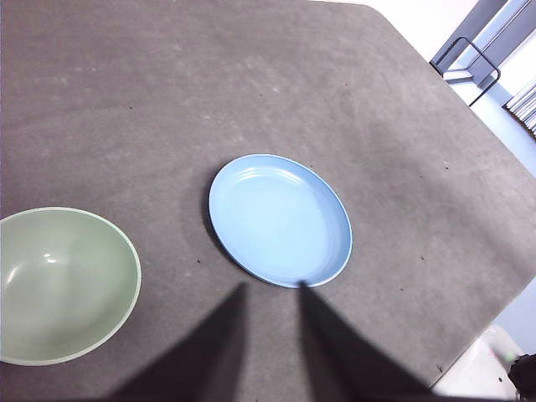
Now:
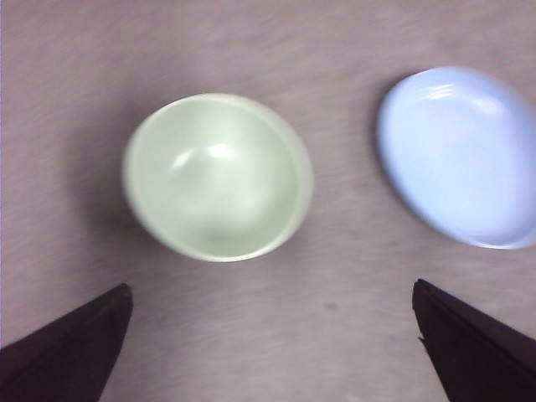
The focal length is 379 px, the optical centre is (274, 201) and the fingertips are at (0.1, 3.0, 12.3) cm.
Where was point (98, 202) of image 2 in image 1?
out of view
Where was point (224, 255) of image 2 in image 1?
[68, 355]
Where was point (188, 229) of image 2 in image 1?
[27, 342]
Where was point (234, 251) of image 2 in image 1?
[77, 349]
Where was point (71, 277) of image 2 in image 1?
out of view
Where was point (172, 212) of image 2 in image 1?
[7, 330]
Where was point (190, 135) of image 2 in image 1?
[17, 252]
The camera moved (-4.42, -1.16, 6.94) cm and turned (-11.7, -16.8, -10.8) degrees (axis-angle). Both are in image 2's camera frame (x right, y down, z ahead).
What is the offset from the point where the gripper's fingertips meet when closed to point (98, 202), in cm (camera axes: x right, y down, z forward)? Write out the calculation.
Same point in image 1: out of view, so can't triangulate
Depth by eye ~ 32.4 cm
Right of the camera = (x - centre x) * depth / focal length = (98 - 274) * 32.4 / 379 = -15.0 cm
Down from the camera = (y - centre y) * depth / focal length = (202 - 201) * 32.4 / 379 = 0.1 cm
From the fingertips = (right, down, depth) - fingertips = (-15.0, 0.1, 32.4) - (0.1, 3.0, 12.3) = (-15.1, -2.9, 20.1) cm
If I closed now, would that point be between the fingertips? no
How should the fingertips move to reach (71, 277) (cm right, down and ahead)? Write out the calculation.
Same point in image 1: out of view, so can't triangulate
Depth by eye ~ 30.0 cm
Right of the camera ~ -15.9 cm
Down from the camera ~ 6.0 cm
From the fingertips = (right, down, depth) - fingertips = (-15.9, 6.0, 30.0) - (0.1, 3.0, 12.3) = (-16.0, 3.0, 17.7) cm
If I closed now, would that point be between the fingertips? no
